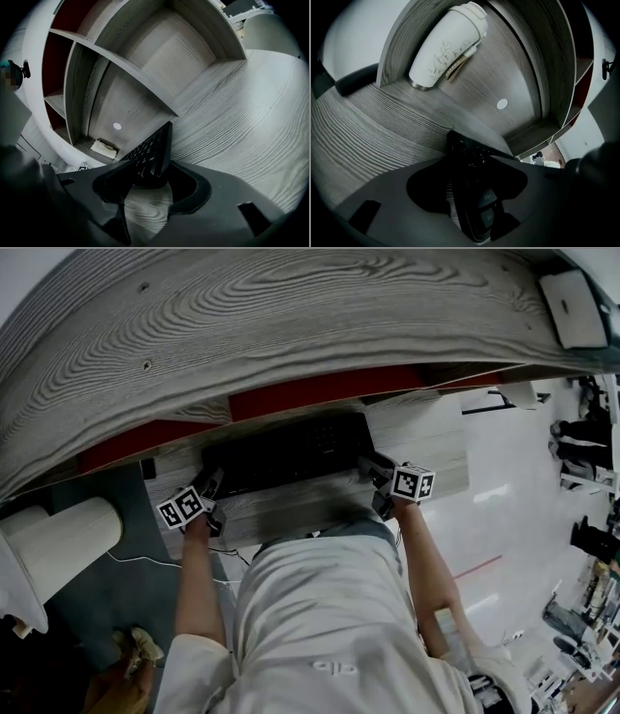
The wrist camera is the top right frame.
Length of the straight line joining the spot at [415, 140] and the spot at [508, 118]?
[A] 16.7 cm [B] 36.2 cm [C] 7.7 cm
B
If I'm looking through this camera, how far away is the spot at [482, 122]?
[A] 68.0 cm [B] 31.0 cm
B
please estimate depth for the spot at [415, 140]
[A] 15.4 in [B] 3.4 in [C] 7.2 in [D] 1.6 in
B
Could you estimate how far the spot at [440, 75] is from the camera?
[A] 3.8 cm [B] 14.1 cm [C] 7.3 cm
B
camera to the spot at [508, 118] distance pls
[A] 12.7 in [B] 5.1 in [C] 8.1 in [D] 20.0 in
A
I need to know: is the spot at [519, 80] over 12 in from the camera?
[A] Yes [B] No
B
